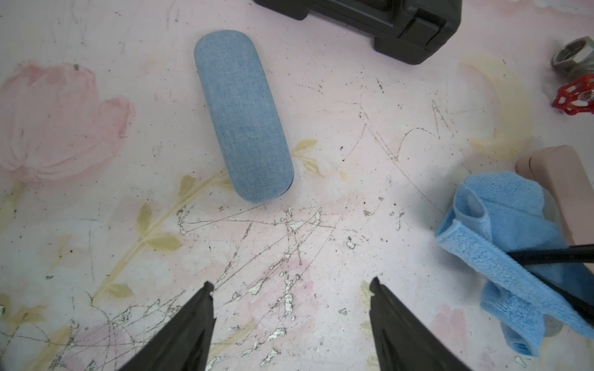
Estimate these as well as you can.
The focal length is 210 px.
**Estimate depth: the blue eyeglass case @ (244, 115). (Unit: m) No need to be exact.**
0.19 metres

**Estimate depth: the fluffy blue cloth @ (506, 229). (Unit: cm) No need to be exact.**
20 centimetres

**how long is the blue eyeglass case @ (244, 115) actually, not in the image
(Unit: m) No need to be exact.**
0.16 metres

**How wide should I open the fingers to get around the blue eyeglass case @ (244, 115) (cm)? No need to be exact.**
6 centimetres

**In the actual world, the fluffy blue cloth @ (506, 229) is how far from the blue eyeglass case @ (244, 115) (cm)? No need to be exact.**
27 centimetres

